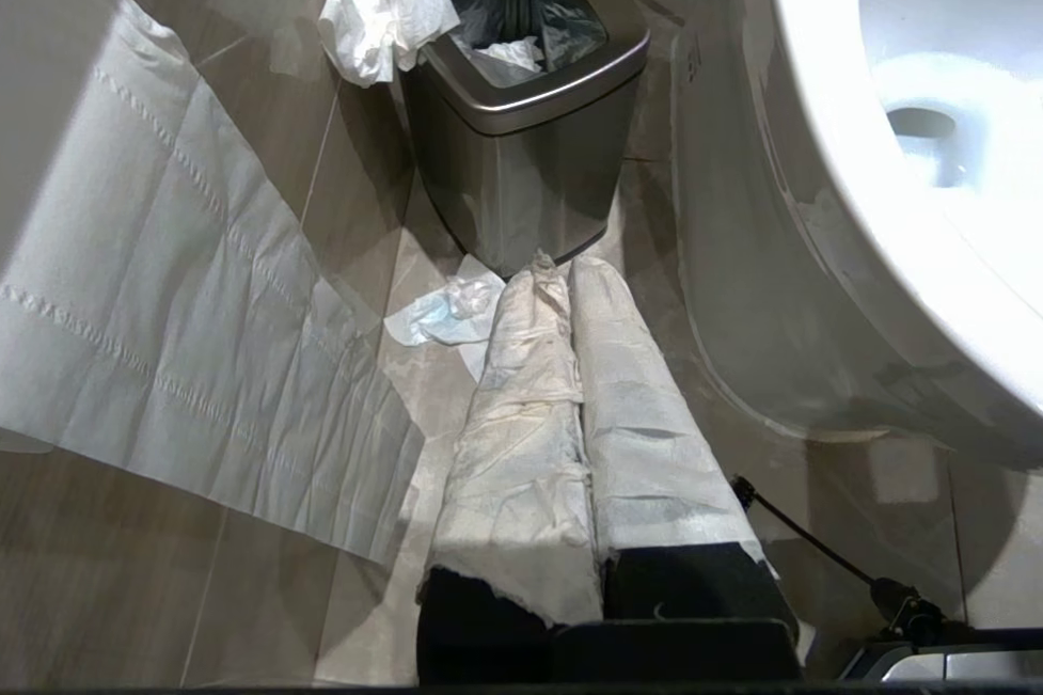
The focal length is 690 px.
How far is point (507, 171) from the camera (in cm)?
62.8
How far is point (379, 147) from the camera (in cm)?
72.7
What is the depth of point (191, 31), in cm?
38.8
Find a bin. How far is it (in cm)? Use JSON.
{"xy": [523, 128], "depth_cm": 57.2}
